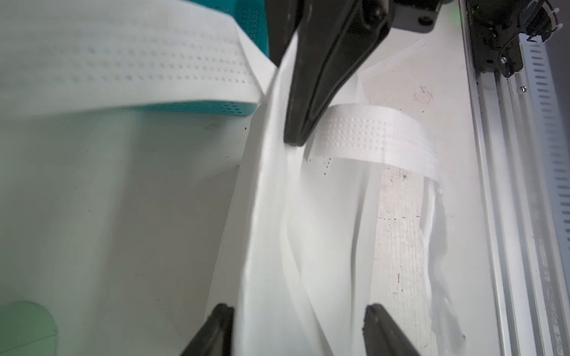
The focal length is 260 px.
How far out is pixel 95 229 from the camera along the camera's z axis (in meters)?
0.350

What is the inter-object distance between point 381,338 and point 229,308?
0.051 metres

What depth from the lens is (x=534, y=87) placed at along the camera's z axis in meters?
0.372

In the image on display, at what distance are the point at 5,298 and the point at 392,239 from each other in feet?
1.557

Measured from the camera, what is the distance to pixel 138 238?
345 mm

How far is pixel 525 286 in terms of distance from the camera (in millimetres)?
311

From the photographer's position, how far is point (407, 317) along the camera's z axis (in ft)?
1.016

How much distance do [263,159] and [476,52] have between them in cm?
45.9

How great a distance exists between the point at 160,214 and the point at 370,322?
324 mm

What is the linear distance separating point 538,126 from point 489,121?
71 millimetres

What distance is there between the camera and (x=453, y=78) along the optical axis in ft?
1.256

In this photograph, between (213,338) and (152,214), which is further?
(152,214)

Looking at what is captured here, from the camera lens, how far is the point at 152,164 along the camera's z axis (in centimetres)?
36.7

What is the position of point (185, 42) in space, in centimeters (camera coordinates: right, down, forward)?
(-2.6, -3.4, 7.0)

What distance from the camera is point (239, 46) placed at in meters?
0.082

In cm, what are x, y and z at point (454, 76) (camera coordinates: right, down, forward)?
(26.6, -15.0, 38.4)

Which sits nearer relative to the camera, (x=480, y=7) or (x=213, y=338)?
(x=213, y=338)

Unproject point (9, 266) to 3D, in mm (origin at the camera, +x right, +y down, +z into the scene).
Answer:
(-335, 101, 344)

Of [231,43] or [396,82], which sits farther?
[396,82]

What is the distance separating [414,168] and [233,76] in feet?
0.292

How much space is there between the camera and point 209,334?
80 mm

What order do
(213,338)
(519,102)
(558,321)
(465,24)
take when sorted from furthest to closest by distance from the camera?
(465,24) → (519,102) → (558,321) → (213,338)

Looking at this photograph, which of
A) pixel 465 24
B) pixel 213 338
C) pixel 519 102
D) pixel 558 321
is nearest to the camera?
pixel 213 338
